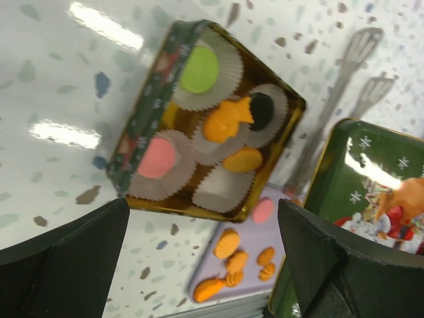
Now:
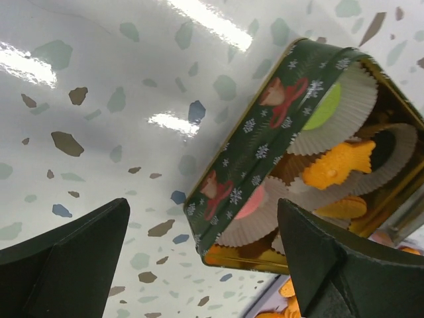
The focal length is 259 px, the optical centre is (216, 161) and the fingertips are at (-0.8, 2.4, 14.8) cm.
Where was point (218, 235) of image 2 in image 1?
[132, 176]
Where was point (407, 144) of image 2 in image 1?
[280, 103]
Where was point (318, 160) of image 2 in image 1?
[211, 116]
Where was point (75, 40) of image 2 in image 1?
out of view
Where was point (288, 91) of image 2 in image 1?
[171, 57]
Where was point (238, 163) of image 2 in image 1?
[142, 119]
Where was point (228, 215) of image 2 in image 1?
[137, 158]
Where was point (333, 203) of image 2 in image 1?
[234, 155]
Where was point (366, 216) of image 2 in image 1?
[264, 166]
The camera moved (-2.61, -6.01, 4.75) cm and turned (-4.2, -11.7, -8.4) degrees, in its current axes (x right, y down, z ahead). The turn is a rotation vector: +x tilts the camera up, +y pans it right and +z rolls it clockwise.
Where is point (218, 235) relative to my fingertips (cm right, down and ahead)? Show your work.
Same point in image 1: (132, 176)
Lens distortion: small
With the camera's turn undone = (132, 176) rotated by (4.2, 11.7, 8.4) degrees = (188, 149)
Parallax in y = 149 - 235 = -86 px
Pixels from centre = 149 - 161 = -12 px
Depth = (focal length * move down - pixels from centre * move ahead) / parallax = (259 * (-6.01) - (-12) * 4.75) / (-86) = (-1556.59 - (-57)) / (-86) = -1499.59 / (-86) = 17.4 cm
Right of the camera = (x - centre x) * depth / focal length = (218 - 216) * 17.4 / 259 = 0.1 cm
Down from the camera = (y - centre y) * depth / focal length = (235 - 161) * 17.4 / 259 = 5.0 cm
Offset = (right, down, depth) - fingertips = (0.1, 5.0, 17.4) - (-0.8, 2.4, 14.8) = (0.9, 2.6, 2.6) cm
Between the fingers? no
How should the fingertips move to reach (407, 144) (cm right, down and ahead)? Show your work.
Same point in image 1: (280, 103)
Lens distortion: small
With the camera's turn undone = (280, 103) rotated by (4.2, 11.7, 8.4) degrees = (352, 92)
Parallax in x = 352 - 407 = -55 px
Pixels from centre = 352 - 216 = 136 px
Depth = (focal length * move right - pixels from centre * move ahead) / parallax = (259 * (-2.61) - 136 * 4.75) / (-55) = (-675.99 - 646) / (-55) = -1321.99 / (-55) = 24.0 cm
Right of the camera: about 17.9 cm
Down from the camera: about -1.6 cm
Offset = (right, down, depth) - fingertips = (17.9, -1.6, 24.0) - (-0.8, 2.4, 14.8) = (18.7, -4.0, 9.2) cm
Between the fingers? no
